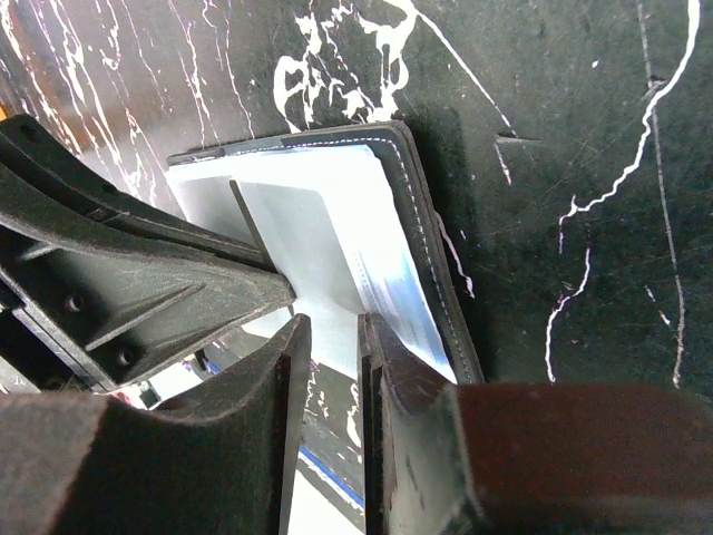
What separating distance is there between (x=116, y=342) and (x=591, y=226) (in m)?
0.17

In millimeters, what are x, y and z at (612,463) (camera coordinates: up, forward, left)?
(-13, 30, -18)

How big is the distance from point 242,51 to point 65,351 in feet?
0.41

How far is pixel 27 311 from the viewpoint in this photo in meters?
0.15

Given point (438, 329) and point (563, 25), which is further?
point (438, 329)

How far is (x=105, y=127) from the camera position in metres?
0.28

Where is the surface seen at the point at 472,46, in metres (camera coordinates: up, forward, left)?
(0.046, 0.089, -0.024)

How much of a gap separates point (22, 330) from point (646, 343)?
199 millimetres

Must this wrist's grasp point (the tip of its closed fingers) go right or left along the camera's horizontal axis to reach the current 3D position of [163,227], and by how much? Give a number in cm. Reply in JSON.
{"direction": "left", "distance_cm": 6.8}

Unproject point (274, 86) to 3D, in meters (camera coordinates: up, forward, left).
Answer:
(0.059, 0.139, 0.026)

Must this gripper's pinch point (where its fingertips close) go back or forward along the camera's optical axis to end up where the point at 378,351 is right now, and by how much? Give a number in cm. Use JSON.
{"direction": "back", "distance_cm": 4.2}

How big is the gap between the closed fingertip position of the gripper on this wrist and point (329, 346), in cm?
5.0

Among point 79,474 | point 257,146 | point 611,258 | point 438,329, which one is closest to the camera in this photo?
point 79,474

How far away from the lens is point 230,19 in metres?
0.14

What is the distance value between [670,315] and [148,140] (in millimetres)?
243

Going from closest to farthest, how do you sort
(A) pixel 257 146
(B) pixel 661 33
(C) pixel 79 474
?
(C) pixel 79 474 → (B) pixel 661 33 → (A) pixel 257 146

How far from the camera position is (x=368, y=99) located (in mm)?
115

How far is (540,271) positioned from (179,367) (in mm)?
507

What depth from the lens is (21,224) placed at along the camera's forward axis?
136 millimetres

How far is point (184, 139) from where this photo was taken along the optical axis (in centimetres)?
20.4

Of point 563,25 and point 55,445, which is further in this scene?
point 563,25

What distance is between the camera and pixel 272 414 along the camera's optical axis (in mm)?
82

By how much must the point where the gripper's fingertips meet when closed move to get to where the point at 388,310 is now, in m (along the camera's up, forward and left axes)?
(0.004, -0.004, -0.018)

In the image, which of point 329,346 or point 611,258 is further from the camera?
point 329,346

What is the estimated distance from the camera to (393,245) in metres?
0.12

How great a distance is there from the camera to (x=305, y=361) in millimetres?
143
